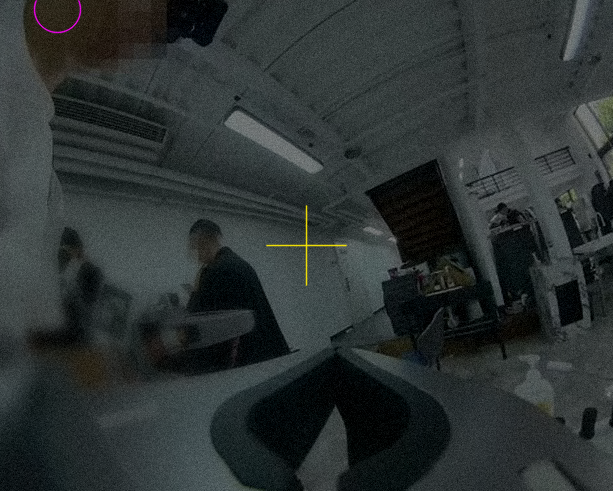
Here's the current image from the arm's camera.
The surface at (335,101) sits 1.71 m from the camera.
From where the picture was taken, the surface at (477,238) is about 2.06 m away.
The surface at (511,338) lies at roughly 1.45 m from the camera.
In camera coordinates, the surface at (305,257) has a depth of 3.72 m.
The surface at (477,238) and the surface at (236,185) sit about 3.42 m from each other.
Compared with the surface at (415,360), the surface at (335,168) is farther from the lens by 1.45 m.
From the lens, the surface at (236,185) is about 2.79 m away.
